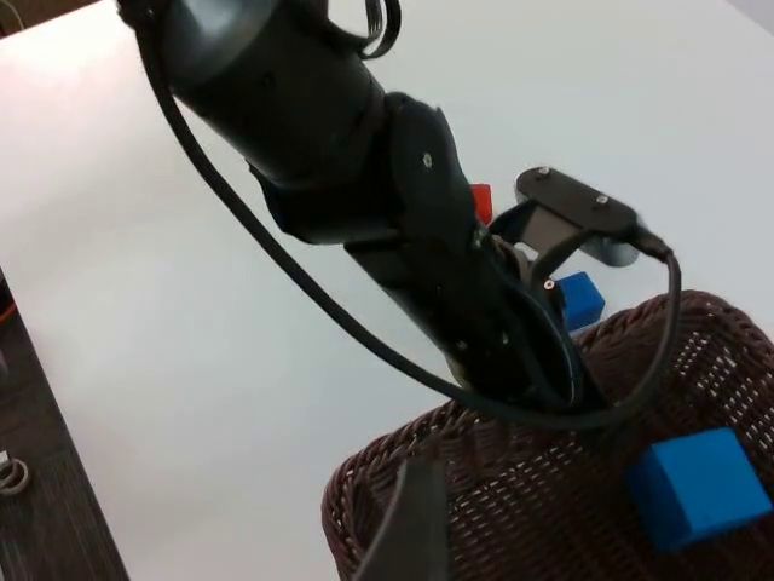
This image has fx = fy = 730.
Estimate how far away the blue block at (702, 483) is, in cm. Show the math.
True span: about 7.2 cm
Edge pixels: (638, 508), (751, 465)
Apparent span = sqrt((751 - 638)^2 + (508 - 465)^2) = 121 px
Distance = focal length * true span / apparent span = 730 * 7.2 / 121 = 43.4 cm
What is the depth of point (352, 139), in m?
0.274
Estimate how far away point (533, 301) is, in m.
0.356
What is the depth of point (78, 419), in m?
0.514
